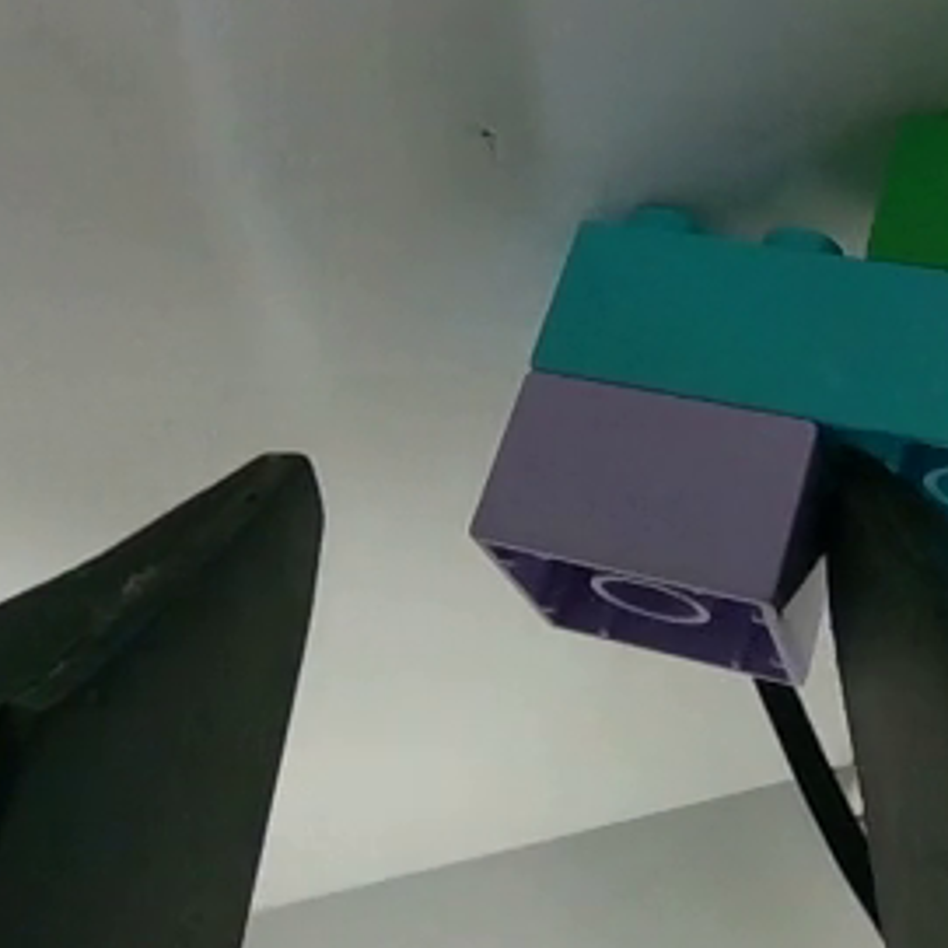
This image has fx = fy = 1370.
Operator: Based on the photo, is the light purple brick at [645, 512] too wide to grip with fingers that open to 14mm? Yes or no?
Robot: Yes.
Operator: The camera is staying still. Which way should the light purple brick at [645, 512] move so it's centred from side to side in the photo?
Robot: Left.
